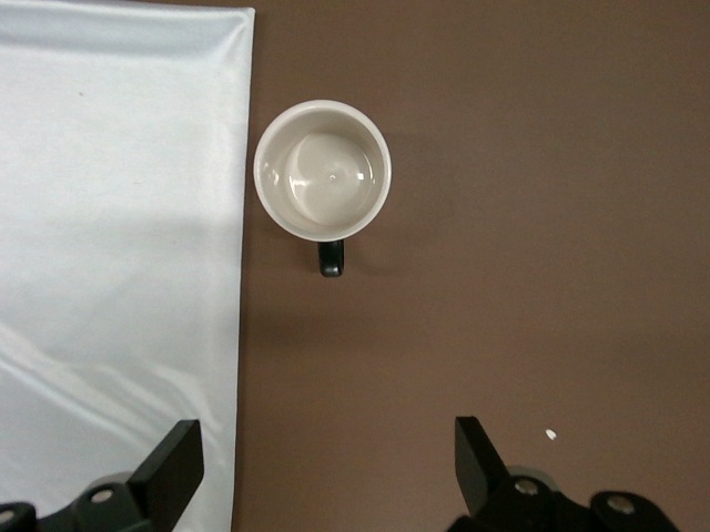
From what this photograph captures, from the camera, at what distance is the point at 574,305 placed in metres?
0.391

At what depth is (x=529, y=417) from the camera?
1.330 feet

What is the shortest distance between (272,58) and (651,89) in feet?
1.071

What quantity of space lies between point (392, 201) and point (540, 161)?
0.134 metres

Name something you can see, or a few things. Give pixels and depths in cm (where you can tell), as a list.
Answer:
- cloth (112,221): 36.5 cm
- mug (323,169)

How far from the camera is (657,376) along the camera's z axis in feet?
1.312

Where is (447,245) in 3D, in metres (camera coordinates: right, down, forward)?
(0.080, -0.020, 0.383)

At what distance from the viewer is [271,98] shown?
0.364m

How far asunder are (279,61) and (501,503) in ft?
1.194

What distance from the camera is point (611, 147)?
37.2 centimetres

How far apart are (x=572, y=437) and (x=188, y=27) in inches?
19.82

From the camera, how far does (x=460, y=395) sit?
1.315ft

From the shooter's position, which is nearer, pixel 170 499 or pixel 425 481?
pixel 170 499

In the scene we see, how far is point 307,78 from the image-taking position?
1.196 ft

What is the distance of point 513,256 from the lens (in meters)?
0.384

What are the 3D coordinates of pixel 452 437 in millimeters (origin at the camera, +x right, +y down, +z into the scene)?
(89, 161, 405)

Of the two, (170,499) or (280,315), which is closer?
(170,499)
